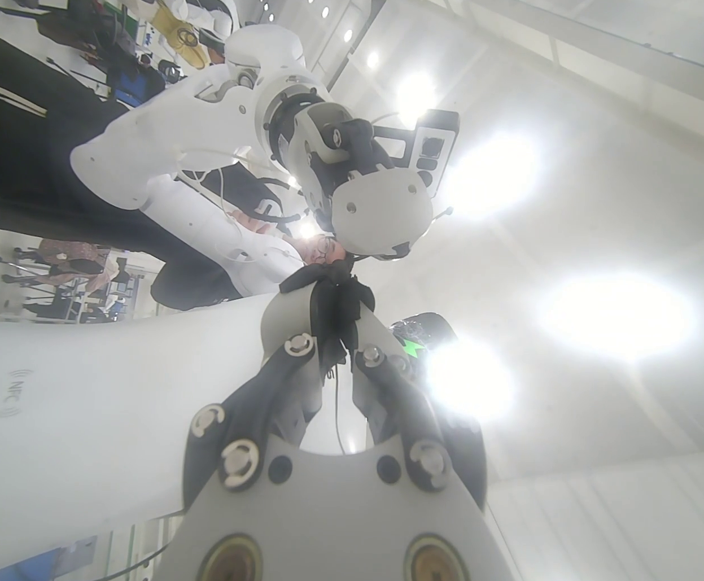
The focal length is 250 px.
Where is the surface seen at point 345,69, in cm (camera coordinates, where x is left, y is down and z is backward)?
(19.7, -552.1, -626.8)

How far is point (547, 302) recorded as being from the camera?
435.4 cm

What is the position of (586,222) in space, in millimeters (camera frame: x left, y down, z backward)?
(-3591, -1054, -4061)

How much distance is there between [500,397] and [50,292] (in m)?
7.029

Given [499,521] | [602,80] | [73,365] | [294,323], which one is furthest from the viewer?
[499,521]

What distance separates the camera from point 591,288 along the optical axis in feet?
13.362

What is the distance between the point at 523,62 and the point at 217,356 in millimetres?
6684

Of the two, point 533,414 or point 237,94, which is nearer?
point 237,94

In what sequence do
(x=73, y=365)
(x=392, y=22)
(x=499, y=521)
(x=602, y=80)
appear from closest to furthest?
(x=73, y=365) < (x=602, y=80) < (x=499, y=521) < (x=392, y=22)

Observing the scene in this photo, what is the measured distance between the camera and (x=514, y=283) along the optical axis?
4.551m

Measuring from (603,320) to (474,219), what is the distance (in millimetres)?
2510

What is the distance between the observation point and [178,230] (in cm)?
40.8

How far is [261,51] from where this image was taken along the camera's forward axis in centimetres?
21.5

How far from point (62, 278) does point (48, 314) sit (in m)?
0.628

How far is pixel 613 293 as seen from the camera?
3.957 m

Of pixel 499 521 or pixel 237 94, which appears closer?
pixel 237 94

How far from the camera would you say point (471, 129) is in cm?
496.4

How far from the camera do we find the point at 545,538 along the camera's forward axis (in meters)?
4.338

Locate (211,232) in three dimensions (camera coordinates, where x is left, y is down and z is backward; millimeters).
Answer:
(244, -100, -424)

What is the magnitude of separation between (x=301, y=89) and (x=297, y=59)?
67 mm

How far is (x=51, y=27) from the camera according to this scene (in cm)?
194.0

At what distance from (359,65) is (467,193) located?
168.51 inches

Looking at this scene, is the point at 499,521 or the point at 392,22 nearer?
the point at 499,521
